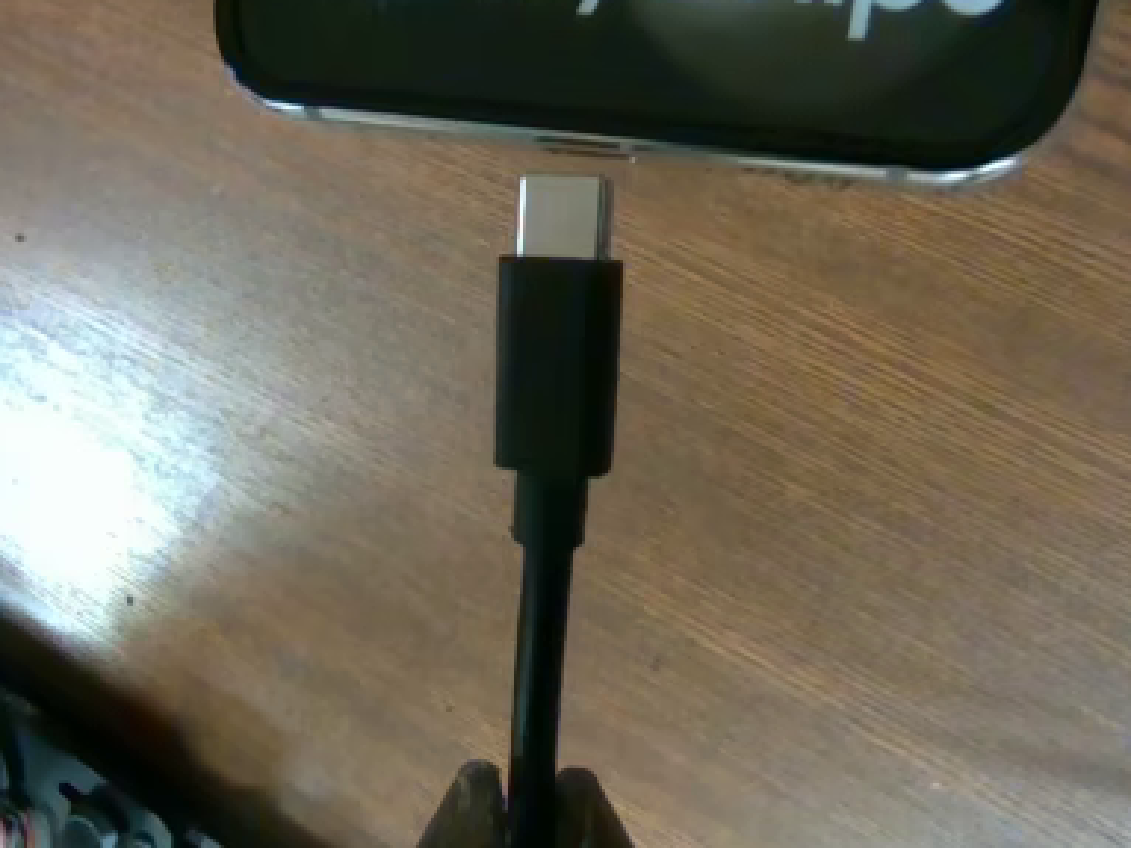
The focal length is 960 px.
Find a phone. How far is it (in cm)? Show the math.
Pixel: (807, 51)
Endpoints: (225, 57), (1085, 57)
Size in pixels = 1085 - 225 = 860 px
True size ≈ 6.8 cm
Distance = focal length · true size / size in pixels = 960 · 6.8 / 860 = 7.6 cm
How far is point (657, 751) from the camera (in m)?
0.318
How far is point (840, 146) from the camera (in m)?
0.072
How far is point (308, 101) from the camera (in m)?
0.083
